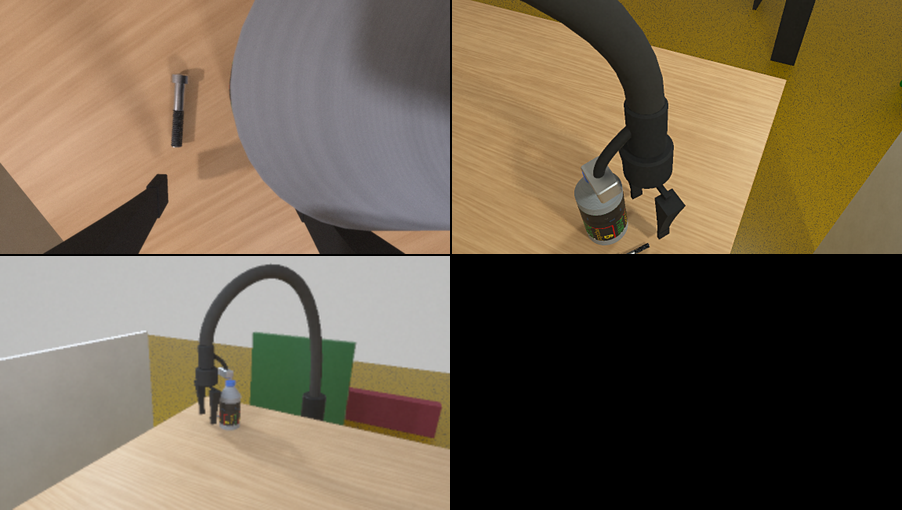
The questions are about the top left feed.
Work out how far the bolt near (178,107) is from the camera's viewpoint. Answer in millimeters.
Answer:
About 143 millimeters
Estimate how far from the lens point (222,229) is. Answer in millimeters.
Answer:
About 168 millimeters
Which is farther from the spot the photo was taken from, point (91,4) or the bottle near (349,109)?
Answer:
Point (91,4)
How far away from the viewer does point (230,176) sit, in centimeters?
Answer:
About 16.1 centimeters
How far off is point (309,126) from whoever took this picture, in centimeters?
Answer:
About 3.3 centimeters
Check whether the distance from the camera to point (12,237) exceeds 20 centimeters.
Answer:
Yes
